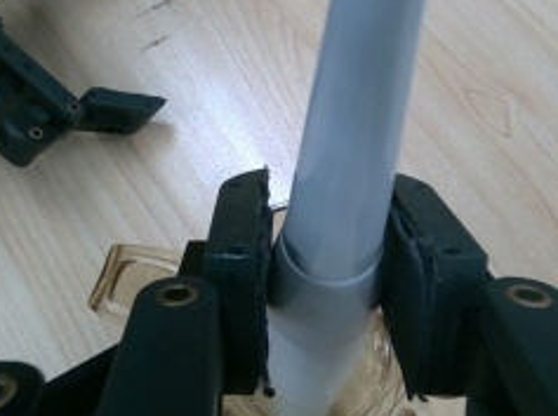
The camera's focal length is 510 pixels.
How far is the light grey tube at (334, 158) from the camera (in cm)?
8.0
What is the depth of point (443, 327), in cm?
7.6
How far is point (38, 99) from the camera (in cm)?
20.9
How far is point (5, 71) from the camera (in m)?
0.206
